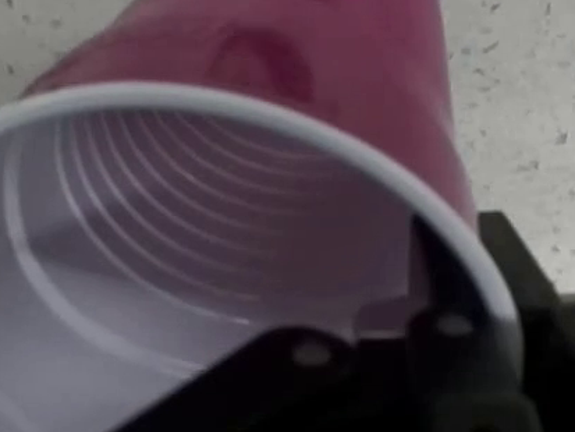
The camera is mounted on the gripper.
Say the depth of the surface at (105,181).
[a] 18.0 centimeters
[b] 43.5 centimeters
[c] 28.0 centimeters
[a] 18.0 centimeters
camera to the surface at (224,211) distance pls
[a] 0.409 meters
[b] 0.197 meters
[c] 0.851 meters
[b] 0.197 meters
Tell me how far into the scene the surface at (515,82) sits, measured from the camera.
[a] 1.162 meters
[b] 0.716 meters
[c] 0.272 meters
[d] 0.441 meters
[c] 0.272 meters
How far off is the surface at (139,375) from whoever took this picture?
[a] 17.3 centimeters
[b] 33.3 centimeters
[a] 17.3 centimeters
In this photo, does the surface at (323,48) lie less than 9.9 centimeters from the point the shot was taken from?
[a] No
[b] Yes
[a] No
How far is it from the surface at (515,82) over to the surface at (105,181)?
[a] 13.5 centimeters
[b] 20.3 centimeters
[a] 13.5 centimeters
